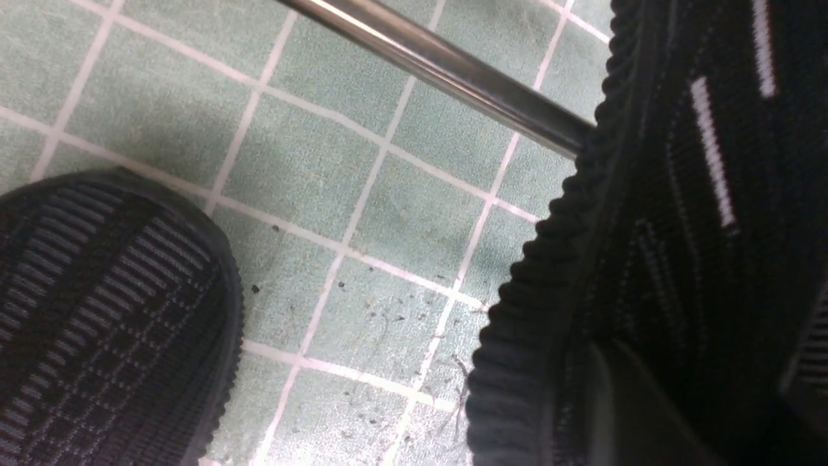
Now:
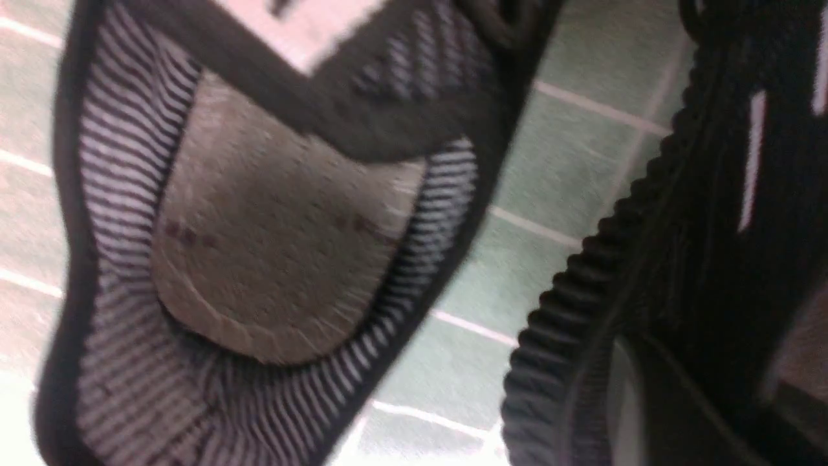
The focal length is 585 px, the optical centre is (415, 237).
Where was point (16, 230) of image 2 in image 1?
out of view
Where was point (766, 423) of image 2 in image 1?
on the gripper
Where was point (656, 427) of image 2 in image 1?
on the gripper
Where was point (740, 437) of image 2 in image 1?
on the gripper
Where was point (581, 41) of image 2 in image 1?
out of view
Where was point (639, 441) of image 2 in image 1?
on the gripper
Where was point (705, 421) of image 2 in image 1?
on the gripper
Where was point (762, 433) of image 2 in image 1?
on the gripper
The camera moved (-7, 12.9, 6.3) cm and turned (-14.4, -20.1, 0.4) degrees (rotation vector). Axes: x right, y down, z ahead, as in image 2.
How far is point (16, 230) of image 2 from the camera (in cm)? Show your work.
Match in image 1: out of view, so can't triangulate
Depth by eye ≈ 19.8 cm
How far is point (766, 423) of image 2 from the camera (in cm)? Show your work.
Match in image 1: it moves with the camera, so can't triangulate
Depth by eye ≈ 8.6 cm
